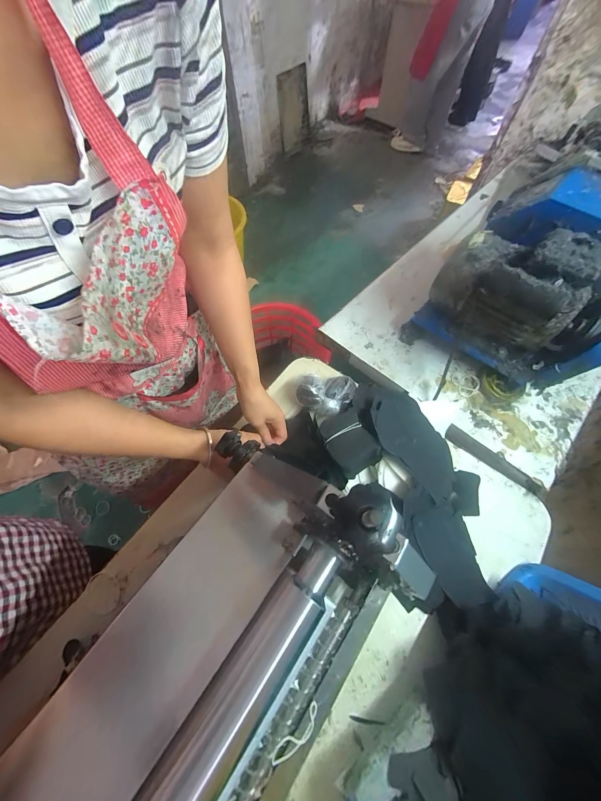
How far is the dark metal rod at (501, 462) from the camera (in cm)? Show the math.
Edge pixels: (446, 429), (545, 496)
Actual span ≈ 21.3 cm
Span in the image = sqrt((545 - 446)^2 + (496 - 429)^2) = 120 px
Focal length ≈ 290 px
Distance from the camera = focal length * actual span / span in the image = 290 * 21.3 / 120 = 51.5 cm
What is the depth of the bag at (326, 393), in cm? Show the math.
Edge pixels: (295, 392), (356, 392)
Actual span ≈ 11.5 cm
Span in the image = 356 - 295 = 61 px
Distance from the camera = focal length * actual span / span in the image = 290 * 11.5 / 61 = 54.7 cm
